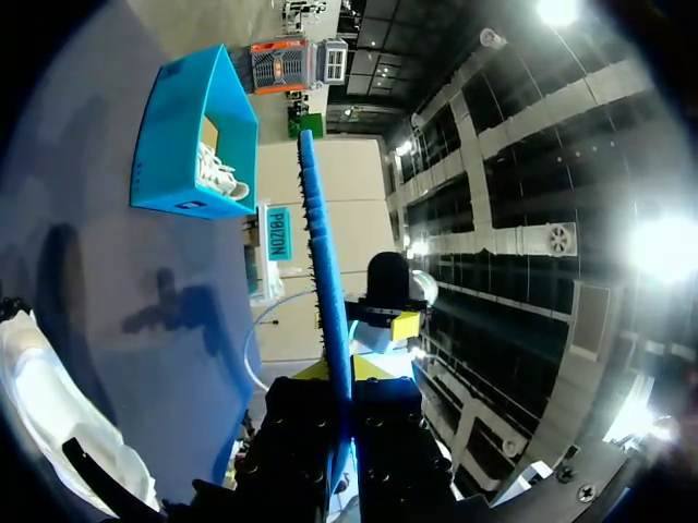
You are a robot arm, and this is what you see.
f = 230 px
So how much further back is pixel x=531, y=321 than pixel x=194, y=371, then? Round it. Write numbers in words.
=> two hundred ninety-six centimetres
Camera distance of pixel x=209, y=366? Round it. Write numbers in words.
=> forty-eight centimetres
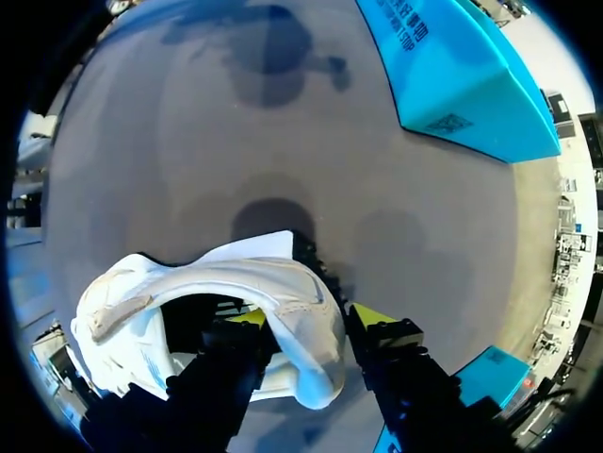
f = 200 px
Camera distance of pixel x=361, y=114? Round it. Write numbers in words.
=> seventeen centimetres
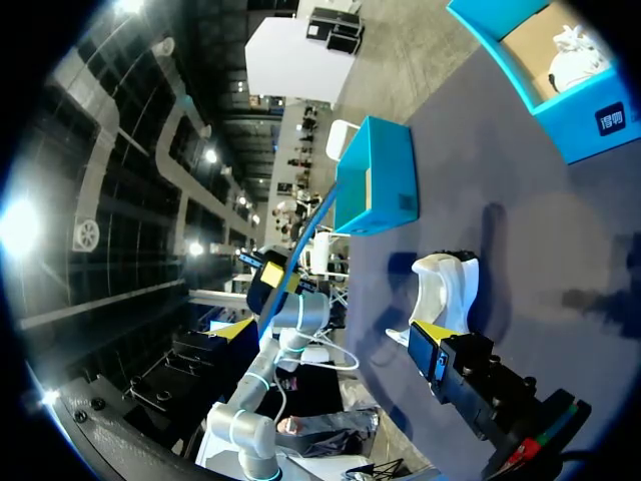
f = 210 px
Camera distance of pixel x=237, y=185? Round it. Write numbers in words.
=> seven hundred nineteen centimetres
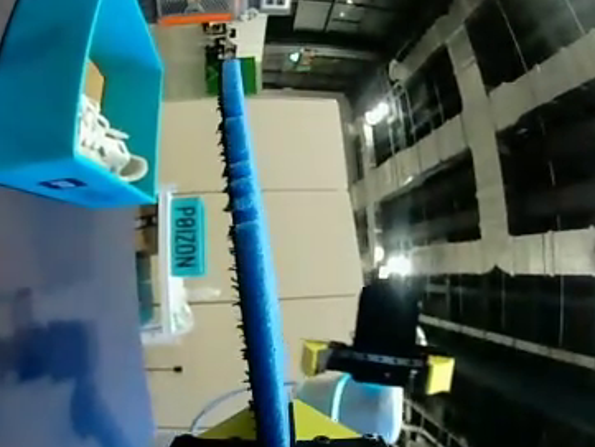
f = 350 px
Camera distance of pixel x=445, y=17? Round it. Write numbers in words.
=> five hundred thirty-nine centimetres
